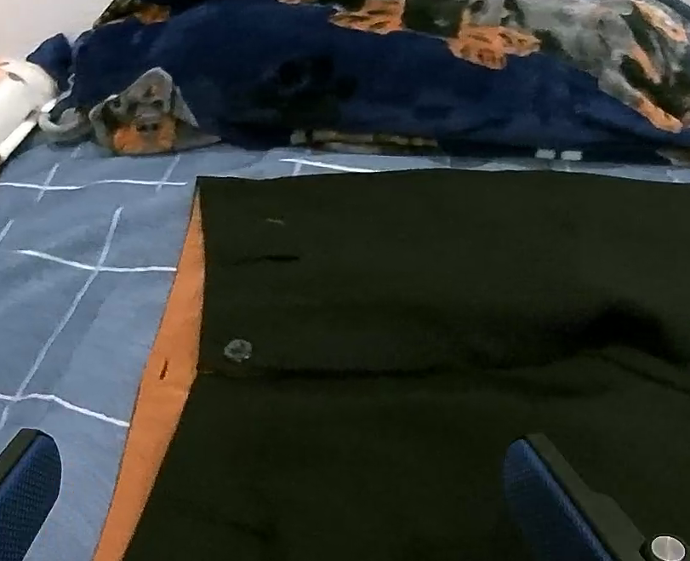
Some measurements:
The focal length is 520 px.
Prompt: depth from camera for the spot at [390, 290]
Response: 30.3cm

Prompt: How far away from the viewer does the spot at [687, 314] sit?
Response: 30.1cm

Prompt: Which one is deeper in the image, the spot at [228, 389] or the spot at [127, 266]?
Response: The spot at [127, 266]

Prompt: Along the viewing direction, how far away is the spot at [156, 259]?
Response: 35.1cm

Prompt: Could you estimate how far the spot at [289, 339] is from the camera?
Response: 28.3cm

Prompt: how far away is the spot at [346, 384] from the camera in this shot
Response: 26.7cm

